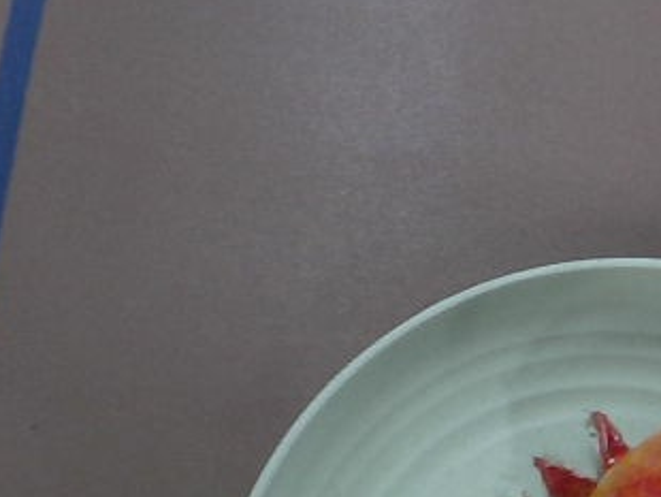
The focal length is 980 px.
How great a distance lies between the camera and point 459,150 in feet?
1.01

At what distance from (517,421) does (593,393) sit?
24 millimetres

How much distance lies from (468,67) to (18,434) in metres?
0.18

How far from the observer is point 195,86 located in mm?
305

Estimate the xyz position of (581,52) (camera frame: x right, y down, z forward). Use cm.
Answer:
(7.8, -6.1, 32.1)

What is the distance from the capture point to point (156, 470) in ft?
0.90

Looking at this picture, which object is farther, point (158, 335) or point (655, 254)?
point (655, 254)

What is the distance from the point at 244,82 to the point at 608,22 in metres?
0.12

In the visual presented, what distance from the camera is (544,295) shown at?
0.893 ft

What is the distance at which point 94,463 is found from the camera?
272mm

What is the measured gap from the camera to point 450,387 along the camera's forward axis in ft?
0.90

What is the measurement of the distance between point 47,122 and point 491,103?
0.447 ft

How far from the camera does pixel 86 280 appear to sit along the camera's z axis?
0.939ft

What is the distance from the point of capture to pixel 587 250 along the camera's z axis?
30.3 centimetres

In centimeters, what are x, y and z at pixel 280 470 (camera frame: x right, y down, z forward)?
(-1.3, 5.7, 24.8)

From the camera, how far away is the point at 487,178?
30.7cm

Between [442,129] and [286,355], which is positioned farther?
[442,129]

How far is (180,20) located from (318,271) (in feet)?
0.30

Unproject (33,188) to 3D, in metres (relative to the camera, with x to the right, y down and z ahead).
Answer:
(-0.089, -0.018, 0.292)

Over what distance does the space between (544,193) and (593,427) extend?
0.07 m
